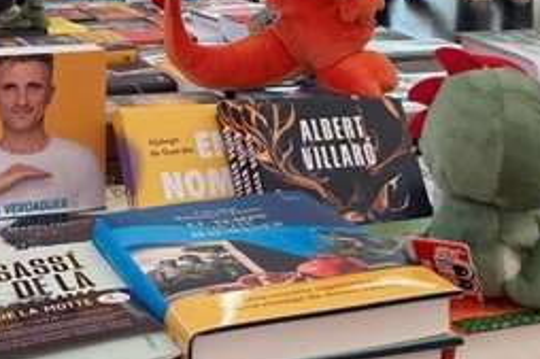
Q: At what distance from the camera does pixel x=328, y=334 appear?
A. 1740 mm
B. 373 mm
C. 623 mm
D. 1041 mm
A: C
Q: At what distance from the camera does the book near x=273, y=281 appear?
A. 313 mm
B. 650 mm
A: B
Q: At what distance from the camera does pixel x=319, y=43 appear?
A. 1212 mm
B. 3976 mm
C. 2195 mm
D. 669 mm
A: A
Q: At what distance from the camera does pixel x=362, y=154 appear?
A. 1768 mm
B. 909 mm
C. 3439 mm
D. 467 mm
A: B
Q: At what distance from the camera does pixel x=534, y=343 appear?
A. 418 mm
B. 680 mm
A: B
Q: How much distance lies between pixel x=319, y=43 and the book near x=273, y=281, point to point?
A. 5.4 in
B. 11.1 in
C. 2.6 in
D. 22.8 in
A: D
